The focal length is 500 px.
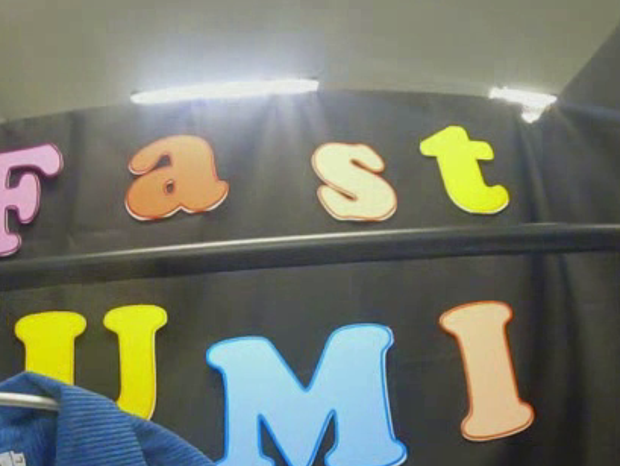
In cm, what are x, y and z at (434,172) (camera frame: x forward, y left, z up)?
(109.2, -29.2, 16.2)

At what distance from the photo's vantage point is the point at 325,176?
42.11 inches

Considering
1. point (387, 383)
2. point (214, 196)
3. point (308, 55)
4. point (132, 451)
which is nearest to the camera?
point (132, 451)

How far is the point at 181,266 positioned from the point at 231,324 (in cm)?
65.7

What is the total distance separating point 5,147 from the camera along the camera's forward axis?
3.561 feet

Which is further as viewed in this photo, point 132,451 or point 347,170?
point 347,170

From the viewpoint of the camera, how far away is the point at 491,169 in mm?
1111

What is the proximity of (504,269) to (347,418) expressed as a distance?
18.41 inches

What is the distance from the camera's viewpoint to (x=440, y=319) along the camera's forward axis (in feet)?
2.898

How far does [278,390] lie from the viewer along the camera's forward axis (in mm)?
794

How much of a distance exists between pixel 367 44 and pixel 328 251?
2782 mm

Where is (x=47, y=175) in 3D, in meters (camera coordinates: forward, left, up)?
(1.053, 0.616, 0.181)

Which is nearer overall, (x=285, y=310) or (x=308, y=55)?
(x=285, y=310)

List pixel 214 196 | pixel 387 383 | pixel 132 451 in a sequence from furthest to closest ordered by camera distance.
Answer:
pixel 214 196 > pixel 387 383 > pixel 132 451

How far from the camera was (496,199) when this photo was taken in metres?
1.060

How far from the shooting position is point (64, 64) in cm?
250.3

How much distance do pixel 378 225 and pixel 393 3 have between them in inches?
77.07

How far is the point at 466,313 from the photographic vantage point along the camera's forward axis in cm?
89.0

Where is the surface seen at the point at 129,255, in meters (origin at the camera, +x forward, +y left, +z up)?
(0.233, 0.090, -0.012)

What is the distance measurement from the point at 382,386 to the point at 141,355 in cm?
44.4

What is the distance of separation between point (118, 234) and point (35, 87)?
2328mm

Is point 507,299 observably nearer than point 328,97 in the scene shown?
Yes

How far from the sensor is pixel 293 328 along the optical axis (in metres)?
0.863
